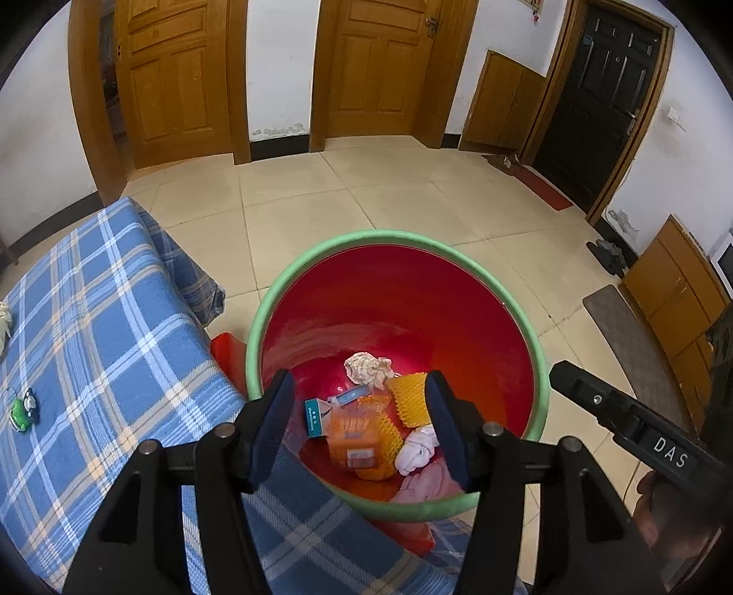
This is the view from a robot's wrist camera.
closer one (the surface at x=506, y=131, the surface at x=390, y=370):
The surface at x=390, y=370.
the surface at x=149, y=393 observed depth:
13 cm.
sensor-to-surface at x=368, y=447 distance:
32 cm.
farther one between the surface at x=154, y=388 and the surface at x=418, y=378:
The surface at x=418, y=378.
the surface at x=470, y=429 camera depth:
8 cm.
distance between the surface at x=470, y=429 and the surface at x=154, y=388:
17 cm.
